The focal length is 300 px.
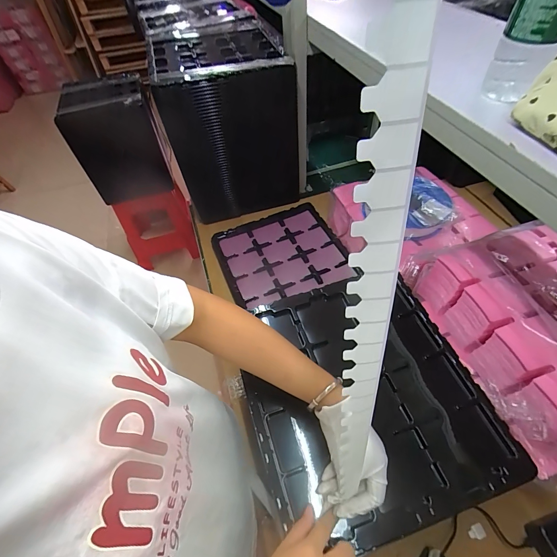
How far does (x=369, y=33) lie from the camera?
620 mm

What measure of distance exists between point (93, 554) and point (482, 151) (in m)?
0.525

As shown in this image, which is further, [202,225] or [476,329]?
[202,225]

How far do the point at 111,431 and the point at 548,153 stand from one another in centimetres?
47.9

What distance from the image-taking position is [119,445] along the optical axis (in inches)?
8.52

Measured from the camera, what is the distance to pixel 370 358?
12.57 inches

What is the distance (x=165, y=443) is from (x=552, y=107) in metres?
0.496

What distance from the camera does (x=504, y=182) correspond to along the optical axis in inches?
14.19

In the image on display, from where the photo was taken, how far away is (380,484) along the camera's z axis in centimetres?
35.2

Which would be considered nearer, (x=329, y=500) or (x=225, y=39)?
(x=329, y=500)

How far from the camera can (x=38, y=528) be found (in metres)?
0.165

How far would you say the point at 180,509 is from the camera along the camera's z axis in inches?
10.28

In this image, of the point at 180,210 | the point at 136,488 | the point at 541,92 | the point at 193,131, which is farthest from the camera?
the point at 180,210

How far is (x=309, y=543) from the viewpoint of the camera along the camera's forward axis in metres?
0.319

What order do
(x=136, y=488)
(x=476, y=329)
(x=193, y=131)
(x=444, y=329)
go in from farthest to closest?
(x=193, y=131), (x=444, y=329), (x=476, y=329), (x=136, y=488)

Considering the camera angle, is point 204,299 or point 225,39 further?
point 225,39

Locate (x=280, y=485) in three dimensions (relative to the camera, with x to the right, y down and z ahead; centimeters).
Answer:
(0.3, 27.6, 39.7)

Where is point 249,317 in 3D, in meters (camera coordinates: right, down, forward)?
(-0.040, 0.056, 0.425)

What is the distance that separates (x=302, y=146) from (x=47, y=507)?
37.33 inches

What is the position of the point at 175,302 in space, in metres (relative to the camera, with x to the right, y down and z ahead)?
(-0.120, 0.029, 0.353)

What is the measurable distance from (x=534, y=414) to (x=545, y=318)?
0.501 ft

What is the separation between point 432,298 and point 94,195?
1.370 m

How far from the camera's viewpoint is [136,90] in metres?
1.253
